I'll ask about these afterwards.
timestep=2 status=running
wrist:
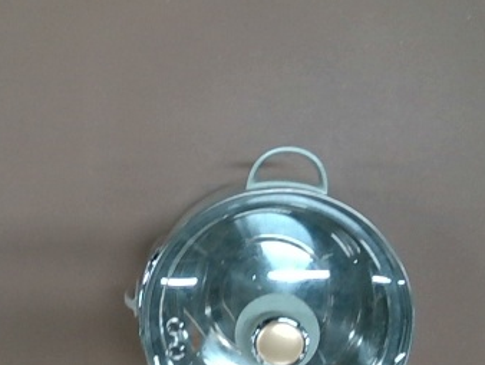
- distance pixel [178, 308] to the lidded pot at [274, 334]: 12.2 centimeters.
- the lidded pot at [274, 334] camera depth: 43.2 centimeters.
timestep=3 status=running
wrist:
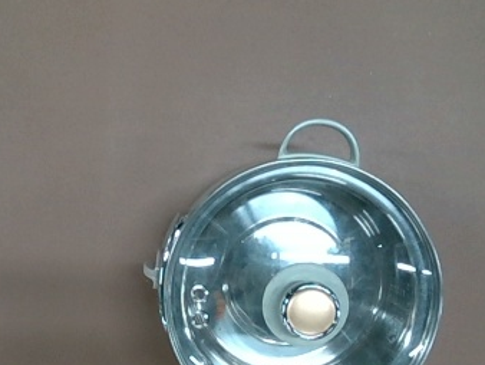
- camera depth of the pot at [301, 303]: 42.2 centimeters.
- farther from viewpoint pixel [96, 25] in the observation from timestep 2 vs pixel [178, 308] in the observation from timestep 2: Pixel [96, 25] in the observation from timestep 2.
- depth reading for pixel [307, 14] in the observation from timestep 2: 61.3 centimeters.
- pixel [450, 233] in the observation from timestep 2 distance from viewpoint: 62.0 centimeters.
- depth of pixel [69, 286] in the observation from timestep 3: 59.7 centimeters.
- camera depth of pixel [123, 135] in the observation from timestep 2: 61.0 centimeters.
